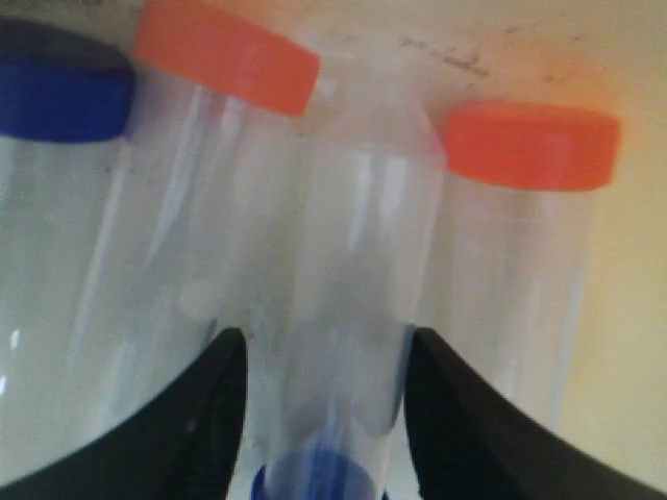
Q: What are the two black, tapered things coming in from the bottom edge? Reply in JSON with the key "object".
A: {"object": "gripper fingers"}
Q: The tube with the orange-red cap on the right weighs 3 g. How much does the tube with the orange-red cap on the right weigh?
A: It weighs 3 g.
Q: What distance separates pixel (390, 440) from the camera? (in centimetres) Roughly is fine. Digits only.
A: 13
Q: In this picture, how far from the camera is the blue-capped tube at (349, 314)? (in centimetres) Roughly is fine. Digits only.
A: 11
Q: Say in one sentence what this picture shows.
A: A black two-fingered gripper is positioned around one of several clear, capped plastic tubes lying next to each other.
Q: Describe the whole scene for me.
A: Several clear plastic tubes with screw caps lie side by side on a pale yellowish surface. Some caps are orange-red and others are dark blue. Two black gripper fingers reach in from the bottom of the view, on either side of the middle tube.
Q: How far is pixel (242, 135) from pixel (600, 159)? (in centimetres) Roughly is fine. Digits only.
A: 7
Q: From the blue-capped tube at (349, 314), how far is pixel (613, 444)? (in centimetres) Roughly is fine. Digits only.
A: 7
